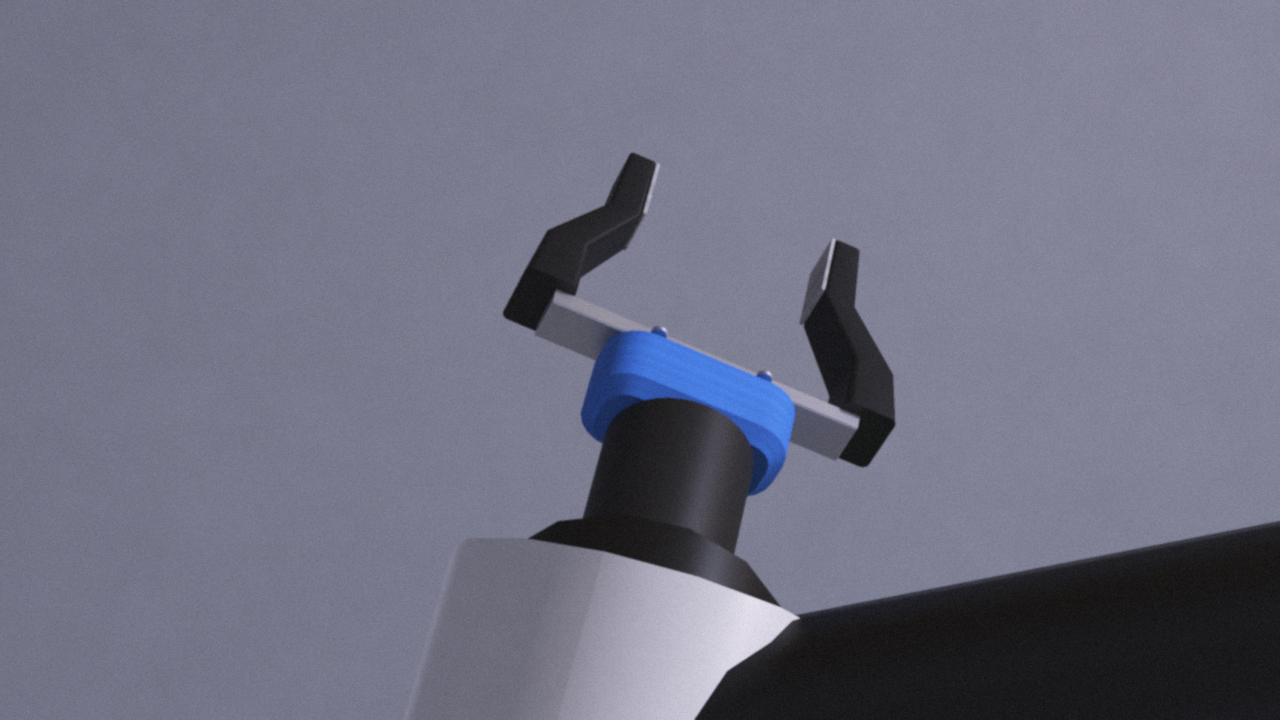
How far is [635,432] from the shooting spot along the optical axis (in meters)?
0.938

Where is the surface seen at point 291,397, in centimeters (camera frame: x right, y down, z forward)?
(-23.3, 2.5, 221.2)

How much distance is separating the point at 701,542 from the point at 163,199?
1417 millimetres

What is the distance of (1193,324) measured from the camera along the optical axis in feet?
7.302

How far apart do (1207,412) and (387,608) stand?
0.562 m

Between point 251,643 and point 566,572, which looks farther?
point 251,643

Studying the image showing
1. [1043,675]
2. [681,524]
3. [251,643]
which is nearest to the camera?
[1043,675]

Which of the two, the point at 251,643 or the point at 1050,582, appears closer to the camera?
the point at 1050,582

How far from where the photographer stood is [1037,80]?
2.271 m

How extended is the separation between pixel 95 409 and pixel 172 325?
0.251 feet

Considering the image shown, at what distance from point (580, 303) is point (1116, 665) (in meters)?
0.243

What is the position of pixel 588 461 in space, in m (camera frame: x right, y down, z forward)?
(-0.034, 0.068, 2.201)

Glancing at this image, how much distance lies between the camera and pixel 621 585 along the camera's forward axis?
0.823 m

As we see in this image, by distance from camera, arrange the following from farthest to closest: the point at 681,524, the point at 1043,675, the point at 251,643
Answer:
the point at 251,643 → the point at 681,524 → the point at 1043,675

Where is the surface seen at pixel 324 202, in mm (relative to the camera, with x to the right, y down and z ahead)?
(-215, -107, 2248)

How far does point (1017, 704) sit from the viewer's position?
0.794m

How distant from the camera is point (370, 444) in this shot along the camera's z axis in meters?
2.203

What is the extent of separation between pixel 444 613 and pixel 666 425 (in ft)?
0.365

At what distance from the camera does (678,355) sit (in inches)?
37.88

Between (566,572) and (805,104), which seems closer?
(566,572)

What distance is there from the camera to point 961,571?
2.181 m

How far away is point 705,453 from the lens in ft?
3.057
